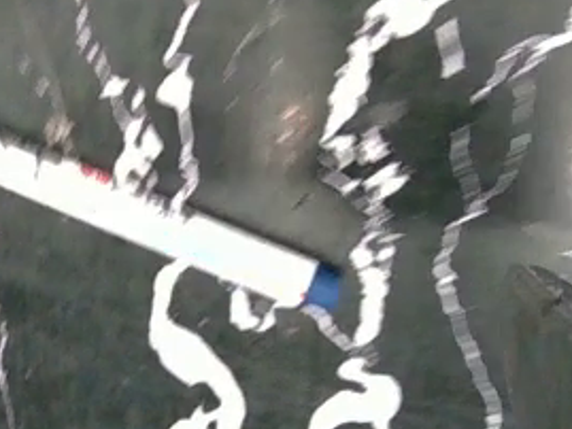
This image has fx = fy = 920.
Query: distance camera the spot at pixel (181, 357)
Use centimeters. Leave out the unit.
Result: 24.0
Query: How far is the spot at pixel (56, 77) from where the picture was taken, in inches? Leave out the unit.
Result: 8.6
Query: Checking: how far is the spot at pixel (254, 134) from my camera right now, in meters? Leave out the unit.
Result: 0.215
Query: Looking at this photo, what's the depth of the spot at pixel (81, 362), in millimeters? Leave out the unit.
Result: 246
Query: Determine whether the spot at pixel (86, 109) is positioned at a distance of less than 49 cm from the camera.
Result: yes
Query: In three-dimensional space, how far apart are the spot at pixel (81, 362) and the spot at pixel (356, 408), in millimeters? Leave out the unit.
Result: 73
